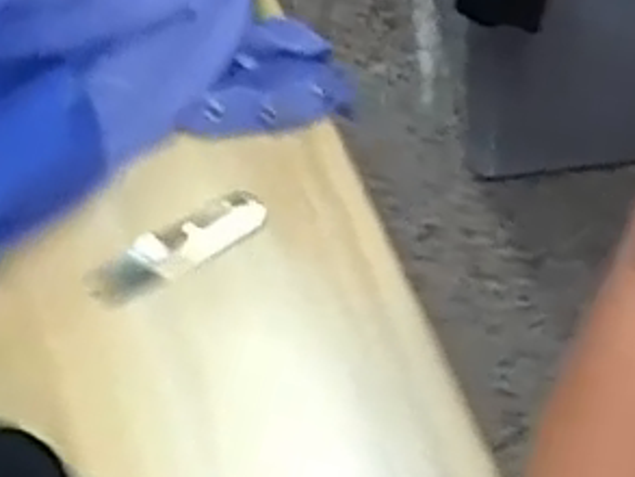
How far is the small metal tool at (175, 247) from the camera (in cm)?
68.7
